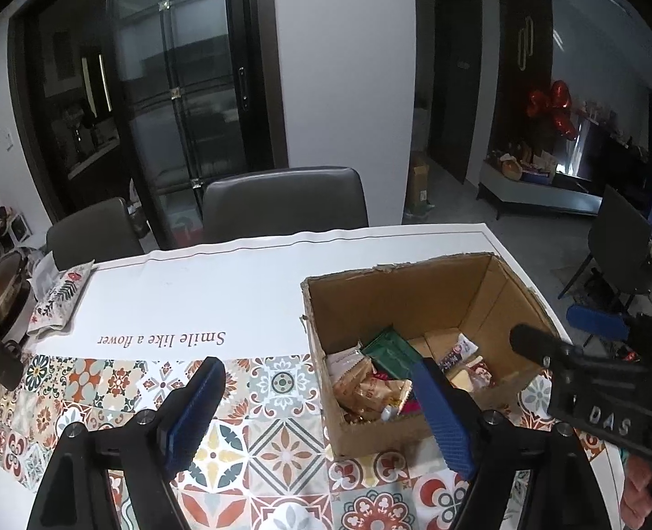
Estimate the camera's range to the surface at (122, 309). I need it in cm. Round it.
45 cm
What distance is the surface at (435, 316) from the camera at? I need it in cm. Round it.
35 cm
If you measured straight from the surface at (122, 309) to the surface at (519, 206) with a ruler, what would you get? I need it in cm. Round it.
281 cm
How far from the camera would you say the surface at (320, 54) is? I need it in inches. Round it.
37 in
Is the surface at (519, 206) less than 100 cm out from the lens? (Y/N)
N
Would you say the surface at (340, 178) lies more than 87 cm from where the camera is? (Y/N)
N
